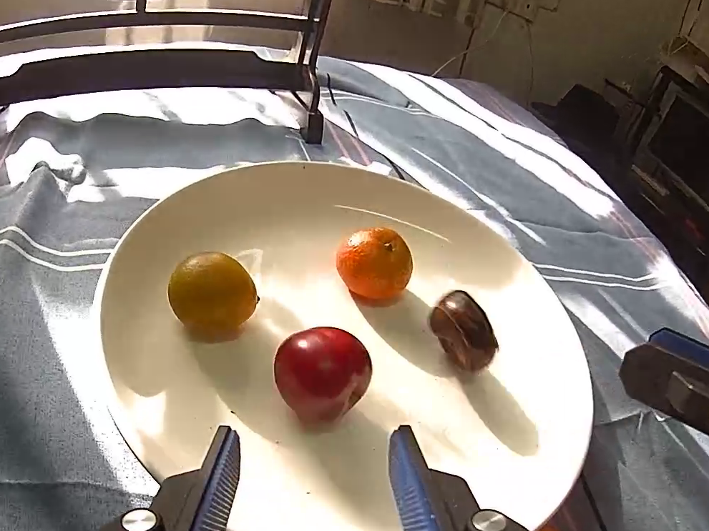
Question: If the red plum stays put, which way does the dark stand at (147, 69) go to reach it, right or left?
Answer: Right

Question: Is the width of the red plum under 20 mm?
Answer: No

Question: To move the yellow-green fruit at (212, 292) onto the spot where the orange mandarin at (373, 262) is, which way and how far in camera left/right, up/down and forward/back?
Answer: Right 77 mm, up 19 mm, forward 40 mm

